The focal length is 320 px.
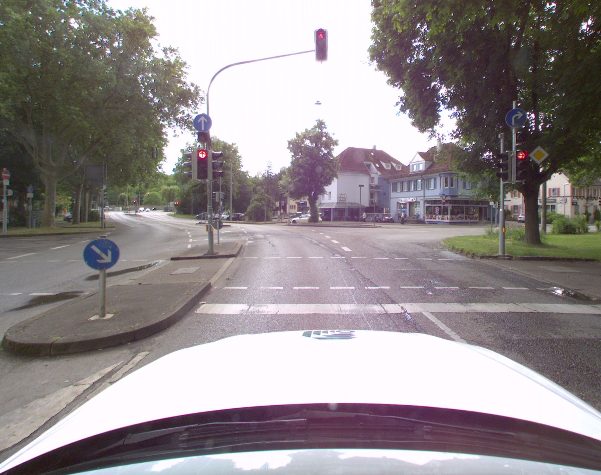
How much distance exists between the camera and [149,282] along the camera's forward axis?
723cm

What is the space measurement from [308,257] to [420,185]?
136 ft

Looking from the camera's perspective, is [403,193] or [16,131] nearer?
[16,131]

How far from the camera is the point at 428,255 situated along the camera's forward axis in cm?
1095

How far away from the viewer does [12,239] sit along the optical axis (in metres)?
20.4

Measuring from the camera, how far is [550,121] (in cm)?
1132

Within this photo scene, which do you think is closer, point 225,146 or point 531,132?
point 531,132

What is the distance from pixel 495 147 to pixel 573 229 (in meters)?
18.7

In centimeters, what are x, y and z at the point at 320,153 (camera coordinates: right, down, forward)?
(236, -954, 3606)

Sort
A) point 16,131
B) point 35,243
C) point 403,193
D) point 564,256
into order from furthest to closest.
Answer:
point 403,193, point 16,131, point 35,243, point 564,256

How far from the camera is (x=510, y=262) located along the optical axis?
924 centimetres

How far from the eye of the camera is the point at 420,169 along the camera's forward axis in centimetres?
4656

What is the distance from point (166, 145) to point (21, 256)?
27.1 m

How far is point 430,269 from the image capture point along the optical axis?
8310 millimetres

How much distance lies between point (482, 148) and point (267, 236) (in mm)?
12297

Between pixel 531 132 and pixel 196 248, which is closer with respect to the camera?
pixel 196 248

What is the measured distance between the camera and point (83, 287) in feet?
23.8

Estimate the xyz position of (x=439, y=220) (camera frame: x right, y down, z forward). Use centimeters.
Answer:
(1934, -235, 4316)

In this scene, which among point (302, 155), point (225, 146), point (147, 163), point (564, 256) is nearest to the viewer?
point (564, 256)

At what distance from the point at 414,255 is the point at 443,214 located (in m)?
35.1

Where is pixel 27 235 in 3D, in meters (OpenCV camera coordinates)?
(-16.67, -0.22, 21.20)

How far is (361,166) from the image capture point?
191ft

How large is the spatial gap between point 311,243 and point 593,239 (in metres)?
17.5
